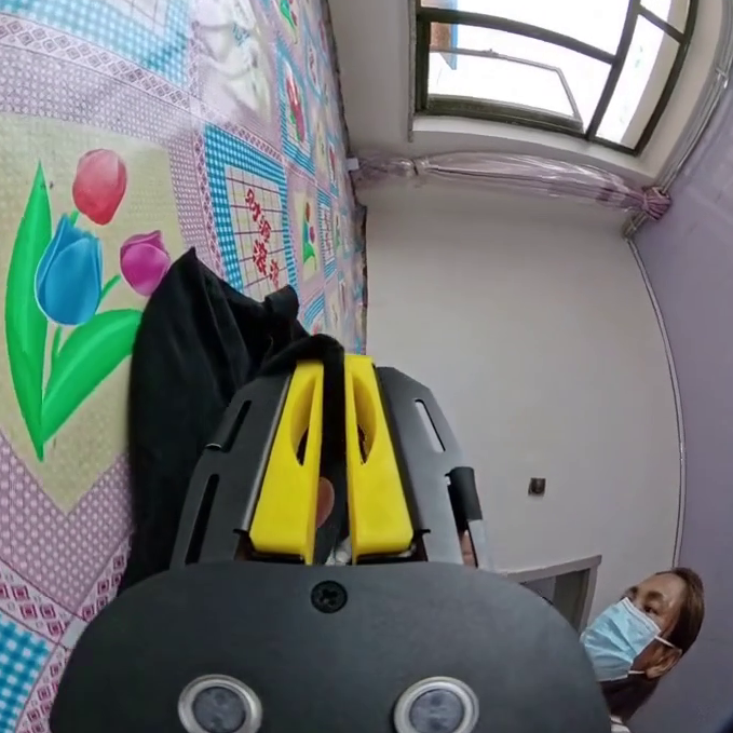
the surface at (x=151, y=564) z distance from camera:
11.6 cm.
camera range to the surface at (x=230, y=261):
27.9 cm.
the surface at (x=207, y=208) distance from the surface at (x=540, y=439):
194.7 cm.
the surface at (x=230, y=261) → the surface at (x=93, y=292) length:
17.9 cm.
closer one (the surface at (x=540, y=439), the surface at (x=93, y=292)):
The surface at (x=93, y=292).
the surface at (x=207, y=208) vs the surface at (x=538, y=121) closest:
The surface at (x=207, y=208).
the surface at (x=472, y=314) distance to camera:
187.2 cm.
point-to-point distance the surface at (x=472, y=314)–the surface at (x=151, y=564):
197.3 cm.
